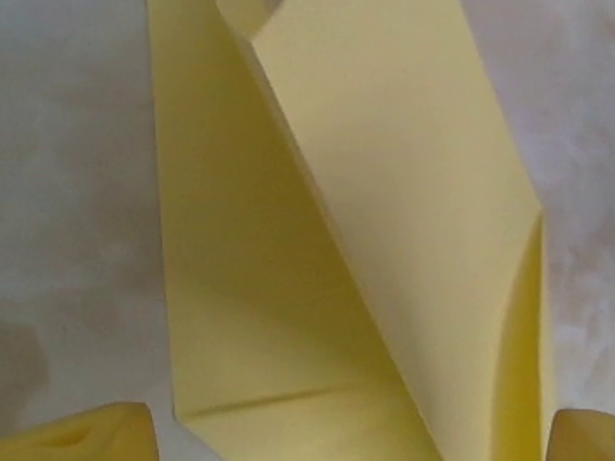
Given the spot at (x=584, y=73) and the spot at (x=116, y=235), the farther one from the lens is the spot at (x=584, y=73).
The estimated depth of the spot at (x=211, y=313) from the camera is 13 cm.
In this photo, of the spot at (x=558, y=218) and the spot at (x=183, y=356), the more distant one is the spot at (x=558, y=218).
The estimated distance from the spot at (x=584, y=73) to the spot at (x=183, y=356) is 15 cm.
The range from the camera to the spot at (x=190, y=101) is 13 cm.
